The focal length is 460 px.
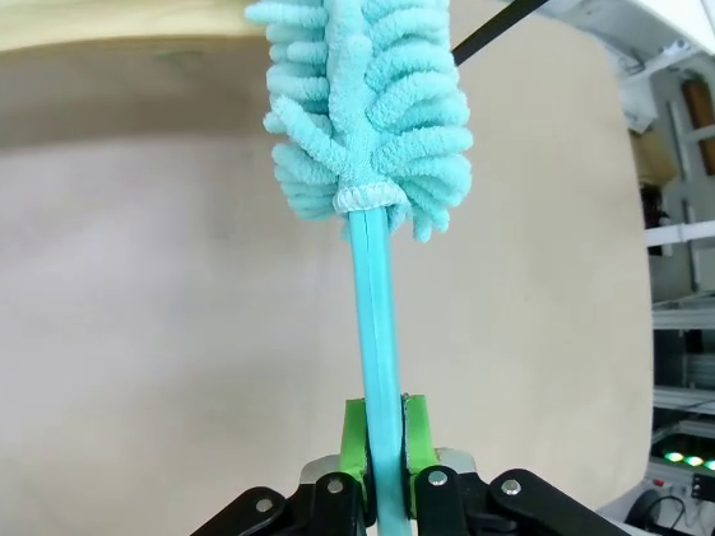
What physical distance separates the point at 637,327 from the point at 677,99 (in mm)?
2617

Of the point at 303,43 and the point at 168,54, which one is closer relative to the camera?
the point at 303,43

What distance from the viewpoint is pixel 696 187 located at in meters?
2.21

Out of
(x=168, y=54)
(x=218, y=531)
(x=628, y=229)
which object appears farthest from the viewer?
(x=628, y=229)

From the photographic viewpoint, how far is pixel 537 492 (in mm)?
91

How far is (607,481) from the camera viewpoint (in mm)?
468

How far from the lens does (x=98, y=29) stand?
149mm

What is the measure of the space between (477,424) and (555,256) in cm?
18.7

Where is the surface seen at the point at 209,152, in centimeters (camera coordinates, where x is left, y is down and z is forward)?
(10.8, -8.6, 32.1)

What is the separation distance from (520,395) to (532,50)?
37.5cm

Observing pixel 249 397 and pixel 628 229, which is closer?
pixel 249 397

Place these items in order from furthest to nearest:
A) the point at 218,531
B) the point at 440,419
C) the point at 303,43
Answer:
the point at 440,419, the point at 303,43, the point at 218,531

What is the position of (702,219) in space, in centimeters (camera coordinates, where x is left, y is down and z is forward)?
(-203.0, -31.1, 218.3)

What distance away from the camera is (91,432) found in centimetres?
27.2

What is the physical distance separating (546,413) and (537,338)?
8.0 centimetres

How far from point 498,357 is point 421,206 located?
0.31m

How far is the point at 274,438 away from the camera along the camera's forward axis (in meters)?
0.32

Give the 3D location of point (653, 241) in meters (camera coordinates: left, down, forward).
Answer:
(-1.115, -0.113, 1.502)

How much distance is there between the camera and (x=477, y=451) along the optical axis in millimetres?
392

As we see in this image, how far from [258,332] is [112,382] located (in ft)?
0.36

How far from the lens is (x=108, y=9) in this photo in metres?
0.15

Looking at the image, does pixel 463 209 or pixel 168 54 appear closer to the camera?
pixel 168 54

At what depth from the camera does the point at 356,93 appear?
0.11 m
